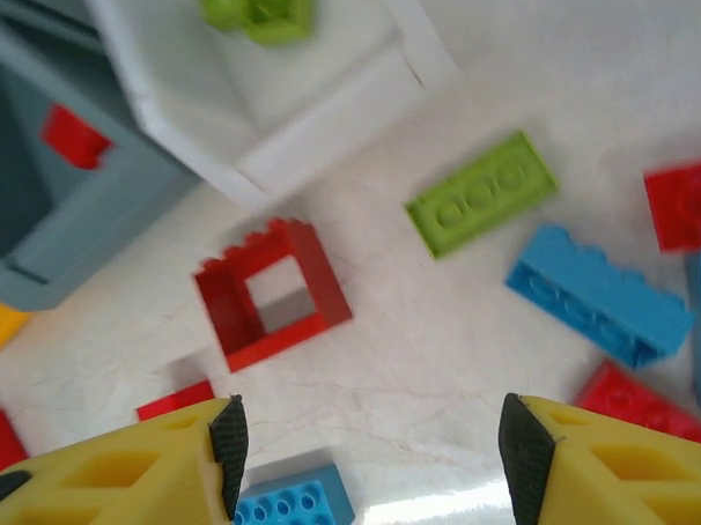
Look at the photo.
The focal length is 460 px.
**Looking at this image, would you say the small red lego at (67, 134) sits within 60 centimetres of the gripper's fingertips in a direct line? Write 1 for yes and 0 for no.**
1

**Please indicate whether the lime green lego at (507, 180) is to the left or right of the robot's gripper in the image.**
Right.

